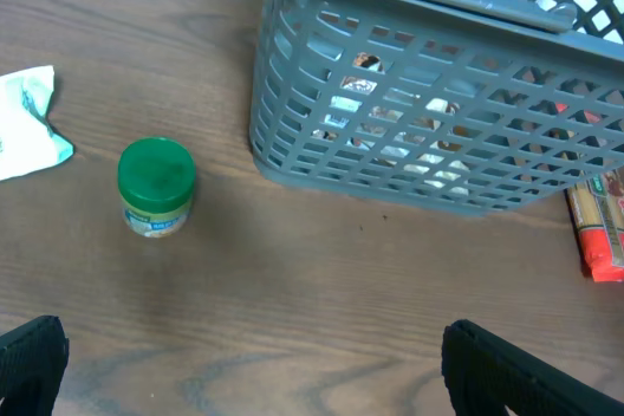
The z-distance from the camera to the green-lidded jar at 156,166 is 13.0 inches.
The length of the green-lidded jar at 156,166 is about 3.8 inches.
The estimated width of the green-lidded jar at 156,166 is 2.4 inches.
